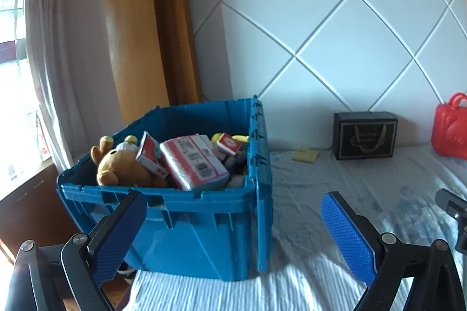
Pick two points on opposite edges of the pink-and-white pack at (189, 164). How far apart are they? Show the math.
Real size ≈ 9.3 cm
Opposite edges: (171, 176), (213, 151)
Size in the image = √((213 - 171)² + (176 - 151)²) = 49 px
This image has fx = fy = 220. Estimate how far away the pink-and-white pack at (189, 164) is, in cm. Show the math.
Distance = focal length · real size / size in the image = 220 · 9.3 / 49 = 41.8 cm
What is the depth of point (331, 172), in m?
0.785
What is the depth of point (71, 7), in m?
1.038
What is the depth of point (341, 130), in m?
0.815
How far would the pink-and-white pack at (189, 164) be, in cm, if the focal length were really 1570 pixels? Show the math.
Distance = focal length · real size / size in the image = 1570 · 9.3 / 49 = 298.0 cm
